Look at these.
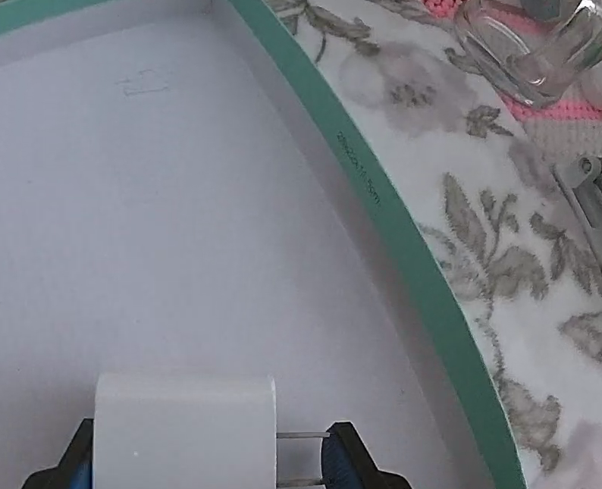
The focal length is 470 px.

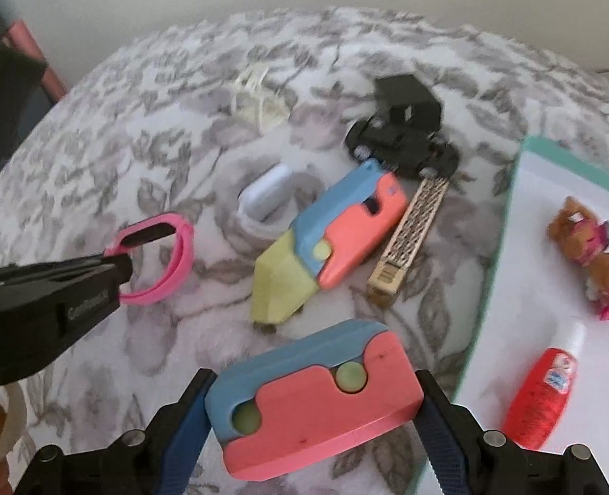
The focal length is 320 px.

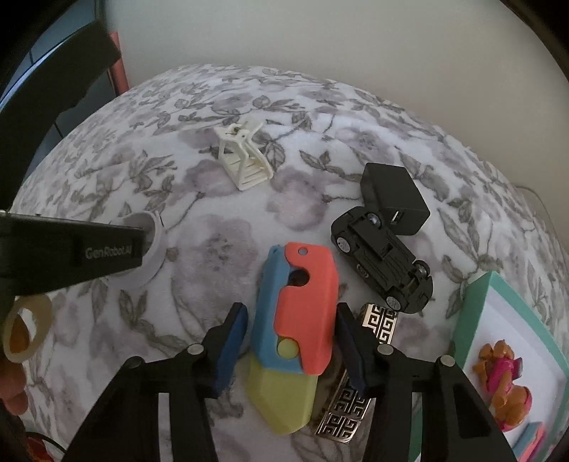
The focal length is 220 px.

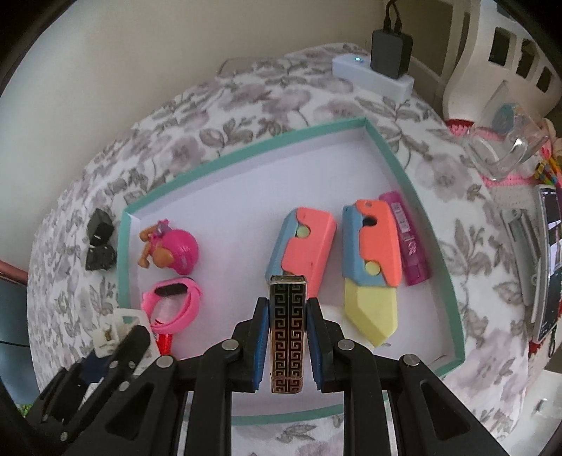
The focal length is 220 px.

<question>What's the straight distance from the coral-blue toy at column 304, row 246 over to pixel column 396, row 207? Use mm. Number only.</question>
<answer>86</answer>
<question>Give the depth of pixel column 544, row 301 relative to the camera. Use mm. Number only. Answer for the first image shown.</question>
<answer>178</answer>
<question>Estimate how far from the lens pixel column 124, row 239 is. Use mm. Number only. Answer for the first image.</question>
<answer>141</answer>
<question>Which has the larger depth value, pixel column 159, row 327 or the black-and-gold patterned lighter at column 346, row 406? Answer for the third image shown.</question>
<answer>pixel column 159, row 327</answer>
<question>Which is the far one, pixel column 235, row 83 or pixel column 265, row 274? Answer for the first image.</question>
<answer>pixel column 235, row 83</answer>
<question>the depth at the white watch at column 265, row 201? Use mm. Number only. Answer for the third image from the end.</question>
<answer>201</answer>
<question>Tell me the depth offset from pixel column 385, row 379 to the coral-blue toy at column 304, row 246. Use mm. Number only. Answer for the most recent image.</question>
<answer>99</answer>
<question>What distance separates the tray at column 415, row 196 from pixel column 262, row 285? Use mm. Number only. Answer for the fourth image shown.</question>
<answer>147</answer>
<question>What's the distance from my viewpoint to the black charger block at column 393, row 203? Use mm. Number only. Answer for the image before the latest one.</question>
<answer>132</answer>
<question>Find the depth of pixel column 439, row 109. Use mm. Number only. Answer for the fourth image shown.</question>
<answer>241</answer>
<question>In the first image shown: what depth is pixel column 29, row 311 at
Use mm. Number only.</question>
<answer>123</answer>
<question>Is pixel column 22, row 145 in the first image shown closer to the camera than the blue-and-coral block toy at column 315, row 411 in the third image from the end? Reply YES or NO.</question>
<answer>NO.</answer>
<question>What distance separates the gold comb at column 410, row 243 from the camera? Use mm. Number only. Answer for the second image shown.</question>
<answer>164</answer>
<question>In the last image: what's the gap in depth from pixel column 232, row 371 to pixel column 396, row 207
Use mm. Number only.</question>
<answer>97</answer>
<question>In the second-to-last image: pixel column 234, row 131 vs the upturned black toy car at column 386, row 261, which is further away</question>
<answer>pixel column 234, row 131</answer>
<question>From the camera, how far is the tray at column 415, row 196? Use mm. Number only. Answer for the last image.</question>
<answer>148</answer>
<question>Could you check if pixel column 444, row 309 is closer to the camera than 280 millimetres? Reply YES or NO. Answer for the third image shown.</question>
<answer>YES.</answer>
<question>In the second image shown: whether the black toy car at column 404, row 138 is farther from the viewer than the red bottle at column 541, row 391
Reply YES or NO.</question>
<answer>YES.</answer>
